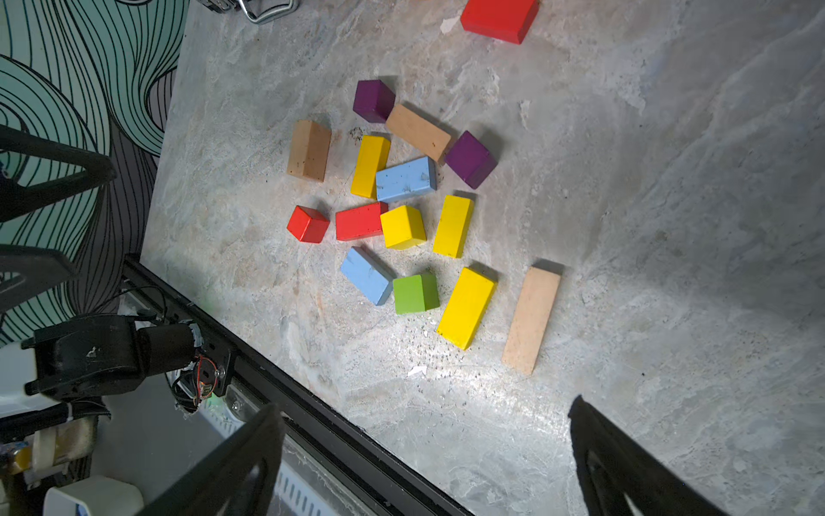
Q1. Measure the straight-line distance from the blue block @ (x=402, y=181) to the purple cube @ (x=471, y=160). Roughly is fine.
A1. 3 inches

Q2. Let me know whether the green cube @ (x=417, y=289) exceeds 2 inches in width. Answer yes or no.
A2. no

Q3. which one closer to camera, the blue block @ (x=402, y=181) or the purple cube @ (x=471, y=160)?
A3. the purple cube

